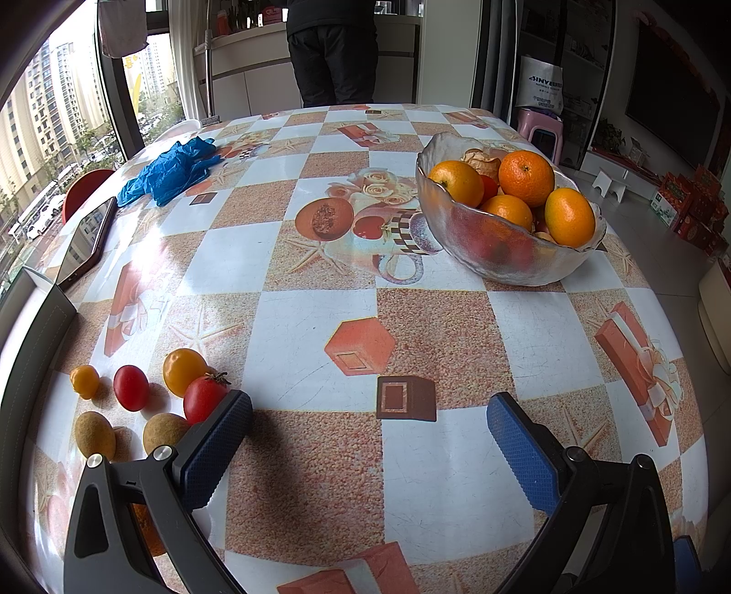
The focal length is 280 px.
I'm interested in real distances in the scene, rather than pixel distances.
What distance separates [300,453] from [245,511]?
0.04m

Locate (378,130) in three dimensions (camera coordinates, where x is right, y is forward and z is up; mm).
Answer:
(13, 317, 240)

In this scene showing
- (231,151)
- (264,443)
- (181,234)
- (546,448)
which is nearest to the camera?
(546,448)

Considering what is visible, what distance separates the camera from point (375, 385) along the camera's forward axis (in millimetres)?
123

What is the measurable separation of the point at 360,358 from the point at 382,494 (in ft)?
0.20

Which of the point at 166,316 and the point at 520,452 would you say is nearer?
the point at 520,452

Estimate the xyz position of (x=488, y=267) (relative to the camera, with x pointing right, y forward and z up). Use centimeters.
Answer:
(6.4, 14.0, 2.4)

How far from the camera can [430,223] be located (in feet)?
0.52

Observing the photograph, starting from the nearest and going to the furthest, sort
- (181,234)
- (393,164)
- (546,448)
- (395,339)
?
(546,448) < (395,339) < (181,234) < (393,164)

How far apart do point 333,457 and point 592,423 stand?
0.429 feet

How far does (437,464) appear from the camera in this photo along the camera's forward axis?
0.332ft

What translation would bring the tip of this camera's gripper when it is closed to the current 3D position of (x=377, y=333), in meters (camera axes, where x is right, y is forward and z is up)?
(0.005, 0.008, 0.024)

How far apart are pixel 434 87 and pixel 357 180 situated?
1.27 metres

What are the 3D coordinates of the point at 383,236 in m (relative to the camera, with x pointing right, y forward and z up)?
(0.010, 0.182, 0.050)

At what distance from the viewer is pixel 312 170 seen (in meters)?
0.24

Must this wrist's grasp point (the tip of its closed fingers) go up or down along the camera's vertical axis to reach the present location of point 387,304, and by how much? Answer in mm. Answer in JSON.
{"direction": "up", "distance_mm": 39}

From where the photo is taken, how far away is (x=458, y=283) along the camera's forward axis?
159mm

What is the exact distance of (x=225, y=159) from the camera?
28.1 centimetres

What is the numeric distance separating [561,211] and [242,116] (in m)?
1.60

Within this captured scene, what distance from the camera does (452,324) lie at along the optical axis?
142mm

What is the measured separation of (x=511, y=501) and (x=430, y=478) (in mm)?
39

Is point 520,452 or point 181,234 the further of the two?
point 181,234

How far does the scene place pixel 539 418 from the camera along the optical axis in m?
0.11

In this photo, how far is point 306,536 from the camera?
8.3cm

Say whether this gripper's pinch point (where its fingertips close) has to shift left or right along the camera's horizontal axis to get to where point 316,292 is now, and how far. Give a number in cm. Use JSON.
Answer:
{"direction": "left", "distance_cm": 2.8}

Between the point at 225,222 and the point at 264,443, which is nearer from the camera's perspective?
the point at 264,443

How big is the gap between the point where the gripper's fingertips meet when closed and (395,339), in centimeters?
2.6
